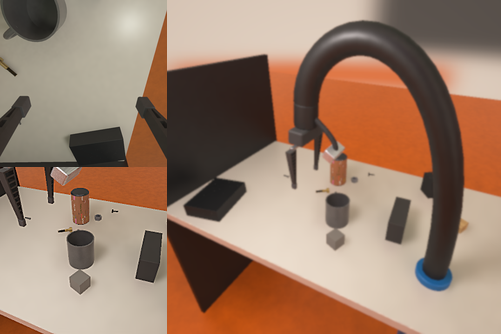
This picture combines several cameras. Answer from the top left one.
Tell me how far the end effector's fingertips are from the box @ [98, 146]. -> 336 mm
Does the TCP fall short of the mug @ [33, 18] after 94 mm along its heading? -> yes
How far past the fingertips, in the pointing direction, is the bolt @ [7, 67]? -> 175 mm
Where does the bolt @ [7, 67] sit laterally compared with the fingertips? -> 176 mm left
